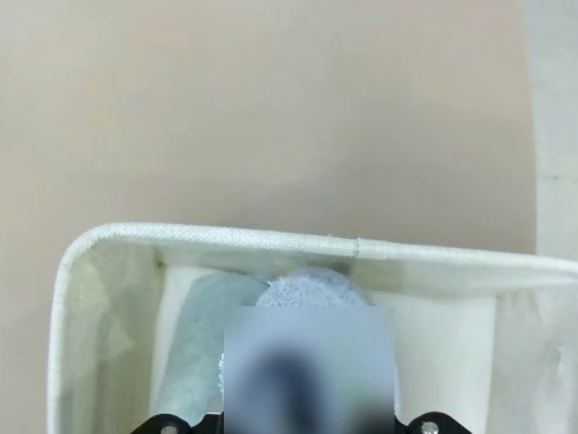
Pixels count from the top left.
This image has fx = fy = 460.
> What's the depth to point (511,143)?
Its depth is about 34.9 centimeters.
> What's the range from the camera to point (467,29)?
I'd say 36.8 centimeters.
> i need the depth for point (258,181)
34.7 centimeters.
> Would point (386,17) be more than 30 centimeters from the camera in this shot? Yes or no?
yes
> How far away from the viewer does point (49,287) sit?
33.6 centimeters or so.
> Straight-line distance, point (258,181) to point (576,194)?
My estimate is 128.6 centimeters.
